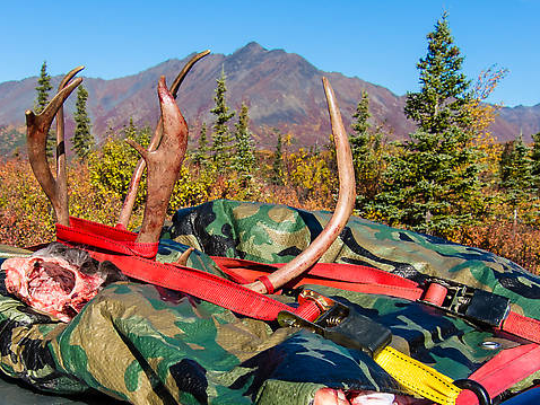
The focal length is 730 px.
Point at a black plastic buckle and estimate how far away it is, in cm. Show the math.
Location: (342, 327)
Endpoints: (279, 313), (390, 340)
Apparent size = √((390 − 279)² + (340 − 313)²) = 114 px
Actual size ≈ 12.2 cm
Depth = focal length × actual size ÷ apparent size = 730 × 12.2 ÷ 114 = 78.1 cm
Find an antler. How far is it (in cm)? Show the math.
Location: (338, 211)
Endpoints: (281, 285), (329, 82)
Apparent size = √((329 − 281)² + (285 − 82)²) = 209 px
Actual size ≈ 34.5 cm
Depth = focal length × actual size ÷ apparent size = 730 × 34.5 ÷ 209 = 120.5 cm
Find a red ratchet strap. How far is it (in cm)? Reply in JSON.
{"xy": [395, 291], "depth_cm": 111.7}
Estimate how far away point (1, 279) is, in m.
0.925
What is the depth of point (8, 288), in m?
0.910
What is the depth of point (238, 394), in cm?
67.4
